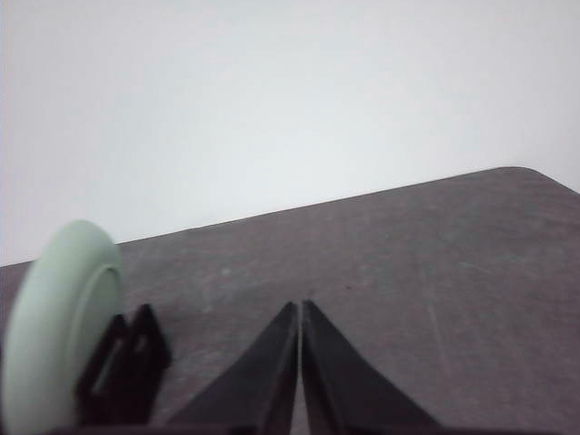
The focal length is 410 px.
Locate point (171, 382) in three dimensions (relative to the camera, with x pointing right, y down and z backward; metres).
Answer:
(-0.124, 0.173, -0.438)

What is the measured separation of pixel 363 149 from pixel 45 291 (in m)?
0.568

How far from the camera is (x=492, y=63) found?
0.691 meters

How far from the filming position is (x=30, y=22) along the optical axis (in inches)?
25.22

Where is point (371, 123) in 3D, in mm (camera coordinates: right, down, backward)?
(144, -166, -728)

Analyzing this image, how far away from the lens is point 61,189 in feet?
2.493

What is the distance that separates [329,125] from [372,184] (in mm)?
140

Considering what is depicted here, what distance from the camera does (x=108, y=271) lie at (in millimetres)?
386

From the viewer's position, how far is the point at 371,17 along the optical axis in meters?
0.657

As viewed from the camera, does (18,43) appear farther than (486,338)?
Yes

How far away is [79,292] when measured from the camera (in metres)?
0.332

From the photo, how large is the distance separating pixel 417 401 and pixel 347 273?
0.710 feet

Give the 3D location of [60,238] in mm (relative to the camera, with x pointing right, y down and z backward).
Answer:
(-184, 17, -338)

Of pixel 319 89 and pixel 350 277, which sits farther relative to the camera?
pixel 319 89

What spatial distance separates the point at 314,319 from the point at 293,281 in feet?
1.490

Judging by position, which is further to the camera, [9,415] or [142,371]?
[142,371]

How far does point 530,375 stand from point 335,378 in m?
0.352

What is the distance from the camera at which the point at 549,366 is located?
1.170 ft

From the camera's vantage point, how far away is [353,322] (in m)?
0.460

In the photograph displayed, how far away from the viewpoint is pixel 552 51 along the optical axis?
0.686 m

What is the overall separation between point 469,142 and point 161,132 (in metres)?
0.551

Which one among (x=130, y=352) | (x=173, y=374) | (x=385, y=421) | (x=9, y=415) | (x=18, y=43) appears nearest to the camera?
(x=385, y=421)

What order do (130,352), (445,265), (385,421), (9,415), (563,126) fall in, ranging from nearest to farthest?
1. (385,421)
2. (9,415)
3. (130,352)
4. (445,265)
5. (563,126)
